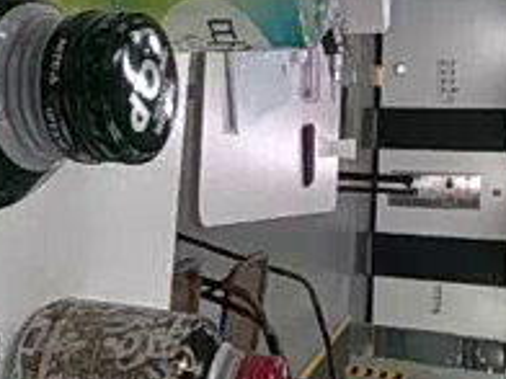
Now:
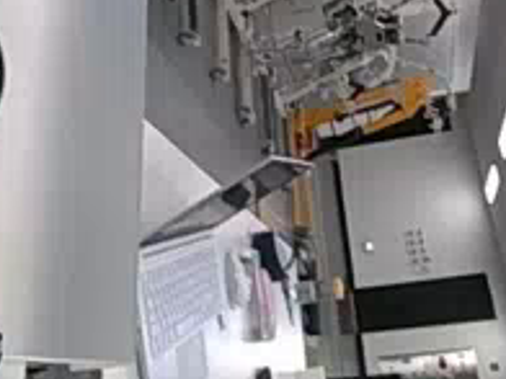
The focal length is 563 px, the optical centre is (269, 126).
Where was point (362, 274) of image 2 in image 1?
[390, 95]
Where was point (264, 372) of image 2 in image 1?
[309, 127]
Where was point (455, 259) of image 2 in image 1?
[482, 92]
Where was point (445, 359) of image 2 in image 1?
[452, 180]
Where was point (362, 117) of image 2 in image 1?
out of view
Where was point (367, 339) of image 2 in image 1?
[384, 154]
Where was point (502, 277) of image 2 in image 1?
out of view
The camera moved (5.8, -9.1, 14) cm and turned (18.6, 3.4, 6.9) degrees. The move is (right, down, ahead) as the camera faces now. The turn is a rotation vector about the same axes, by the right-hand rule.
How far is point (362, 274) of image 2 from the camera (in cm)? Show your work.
Match in image 1: (390, 95)
Lens distortion: small
With the camera's turn undone = (390, 95) rotated by (-18.6, -3.4, -6.9) degrees = (365, 268)
Disparity in y = 268 - 274 = -6 px, too small to triangulate
Depth by eye: about 811.5 cm
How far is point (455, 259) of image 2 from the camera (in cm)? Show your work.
Match in image 1: (482, 92)
Lens distortion: small
With the camera's turn undone = (482, 92) rotated by (-18.6, -3.4, -6.9) degrees = (455, 253)
Disparity in y = 253 - 259 = -6 px, too small to triangulate
Depth by eye: about 797.8 cm
